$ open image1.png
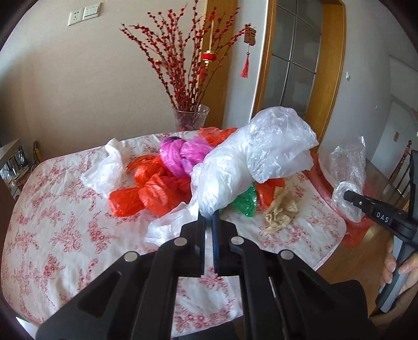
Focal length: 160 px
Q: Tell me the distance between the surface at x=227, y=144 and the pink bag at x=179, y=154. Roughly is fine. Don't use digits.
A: Ten centimetres
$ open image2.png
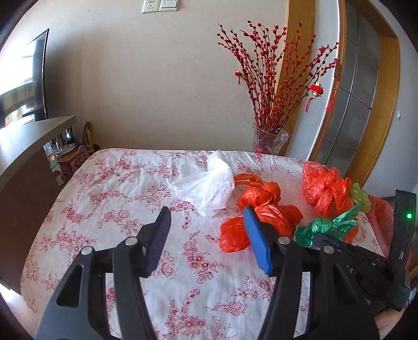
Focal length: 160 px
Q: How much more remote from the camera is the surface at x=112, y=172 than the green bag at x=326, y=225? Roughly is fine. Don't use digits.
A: Ten centimetres
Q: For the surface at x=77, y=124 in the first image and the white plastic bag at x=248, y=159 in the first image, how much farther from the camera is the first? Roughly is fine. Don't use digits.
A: Forty-seven centimetres
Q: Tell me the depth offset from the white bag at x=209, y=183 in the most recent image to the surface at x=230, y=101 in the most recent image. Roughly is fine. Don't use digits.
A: Forty-eight centimetres
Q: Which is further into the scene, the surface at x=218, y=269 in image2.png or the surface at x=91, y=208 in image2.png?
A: The surface at x=91, y=208 in image2.png
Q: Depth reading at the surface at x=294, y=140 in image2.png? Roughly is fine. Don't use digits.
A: Eighty-two centimetres
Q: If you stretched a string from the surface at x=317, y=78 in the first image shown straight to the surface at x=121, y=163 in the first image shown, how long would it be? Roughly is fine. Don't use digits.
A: One hundred eighty-five centimetres
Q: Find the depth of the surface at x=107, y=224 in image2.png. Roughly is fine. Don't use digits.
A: Nineteen centimetres
